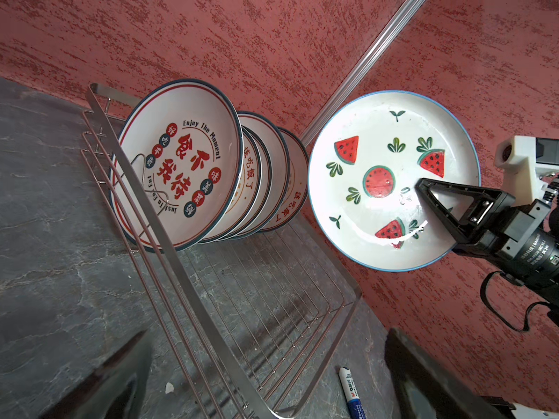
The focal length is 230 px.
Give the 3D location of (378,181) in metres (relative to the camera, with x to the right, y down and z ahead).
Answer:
(0.124, -0.034, 0.306)

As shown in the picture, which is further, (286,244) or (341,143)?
(286,244)

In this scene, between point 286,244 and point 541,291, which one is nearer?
point 541,291

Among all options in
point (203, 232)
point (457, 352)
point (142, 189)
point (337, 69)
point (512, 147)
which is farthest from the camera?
point (337, 69)

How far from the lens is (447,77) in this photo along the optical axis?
2.298 ft

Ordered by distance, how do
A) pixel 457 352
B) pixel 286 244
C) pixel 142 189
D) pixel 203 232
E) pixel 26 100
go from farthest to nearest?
pixel 457 352, pixel 286 244, pixel 26 100, pixel 203 232, pixel 142 189

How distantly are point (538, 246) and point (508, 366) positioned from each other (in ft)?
1.795

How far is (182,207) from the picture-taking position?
0.921ft

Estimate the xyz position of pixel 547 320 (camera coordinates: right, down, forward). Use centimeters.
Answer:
(60.6, 23.5, 56.5)

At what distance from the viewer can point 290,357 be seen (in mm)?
362

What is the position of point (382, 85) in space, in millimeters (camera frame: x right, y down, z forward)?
(338, -384, 795)

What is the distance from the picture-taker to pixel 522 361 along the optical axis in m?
0.583

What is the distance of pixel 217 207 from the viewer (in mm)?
253

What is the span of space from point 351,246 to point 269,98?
54.3 centimetres

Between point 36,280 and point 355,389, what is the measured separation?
0.442 m

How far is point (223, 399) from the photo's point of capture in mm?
253

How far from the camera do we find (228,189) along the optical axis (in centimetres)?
24.8

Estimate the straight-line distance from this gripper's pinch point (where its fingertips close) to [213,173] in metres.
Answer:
0.213

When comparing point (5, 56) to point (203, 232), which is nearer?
point (203, 232)

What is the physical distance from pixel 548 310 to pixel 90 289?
88.1cm

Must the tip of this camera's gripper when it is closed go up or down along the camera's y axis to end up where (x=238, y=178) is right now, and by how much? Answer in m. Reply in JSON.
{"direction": "up", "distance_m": 0.080}

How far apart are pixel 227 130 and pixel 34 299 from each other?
23.5cm

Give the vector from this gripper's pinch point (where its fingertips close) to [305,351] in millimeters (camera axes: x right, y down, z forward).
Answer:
(47, 167, 296)

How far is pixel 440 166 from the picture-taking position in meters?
0.303

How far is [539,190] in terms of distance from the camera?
0.855 feet

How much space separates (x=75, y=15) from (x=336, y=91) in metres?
0.727

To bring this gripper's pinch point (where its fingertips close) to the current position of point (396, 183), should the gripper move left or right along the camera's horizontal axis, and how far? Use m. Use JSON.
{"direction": "right", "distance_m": 0.153}
